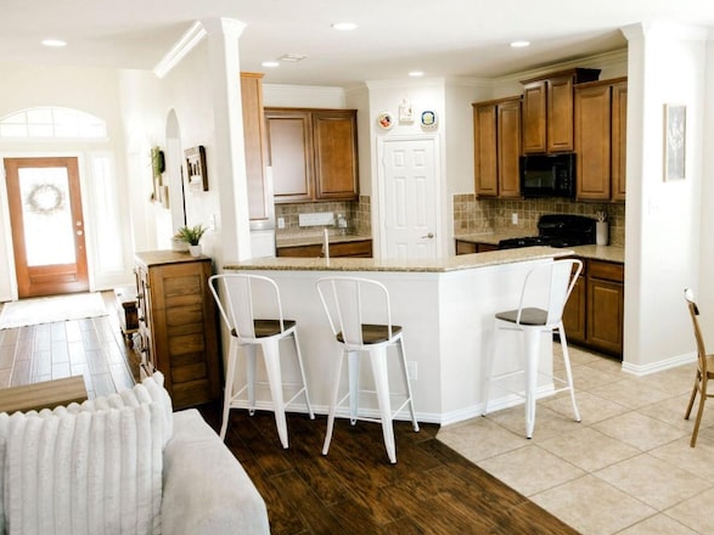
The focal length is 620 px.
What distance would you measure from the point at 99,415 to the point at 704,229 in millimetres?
4633

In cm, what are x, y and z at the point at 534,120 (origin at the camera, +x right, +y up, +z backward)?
(170, 140, -593)

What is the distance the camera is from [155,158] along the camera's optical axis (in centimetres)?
671

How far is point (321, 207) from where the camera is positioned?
7.29 meters

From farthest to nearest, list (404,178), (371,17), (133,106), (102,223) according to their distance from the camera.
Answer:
(102,223), (133,106), (404,178), (371,17)

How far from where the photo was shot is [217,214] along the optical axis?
4423mm

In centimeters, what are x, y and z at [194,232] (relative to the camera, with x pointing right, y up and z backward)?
(-122, 26, -470)

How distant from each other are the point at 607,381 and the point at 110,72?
27.1 feet

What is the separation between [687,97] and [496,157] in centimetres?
214

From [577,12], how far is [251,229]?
9.54ft

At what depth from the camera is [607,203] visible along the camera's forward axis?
18.7 ft

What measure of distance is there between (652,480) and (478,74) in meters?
4.56

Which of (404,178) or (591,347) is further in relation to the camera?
(404,178)

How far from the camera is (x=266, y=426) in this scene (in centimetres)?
409

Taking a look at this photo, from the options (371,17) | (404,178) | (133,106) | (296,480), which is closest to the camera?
(296,480)

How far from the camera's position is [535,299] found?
13.8ft

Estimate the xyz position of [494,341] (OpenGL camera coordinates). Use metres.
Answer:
(0.90, -0.48, -4.04)

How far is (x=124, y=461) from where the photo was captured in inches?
80.3

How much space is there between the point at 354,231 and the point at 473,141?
5.62 ft

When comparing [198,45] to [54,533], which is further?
[198,45]

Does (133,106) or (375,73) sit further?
(133,106)

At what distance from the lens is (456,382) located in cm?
398

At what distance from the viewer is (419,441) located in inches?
146
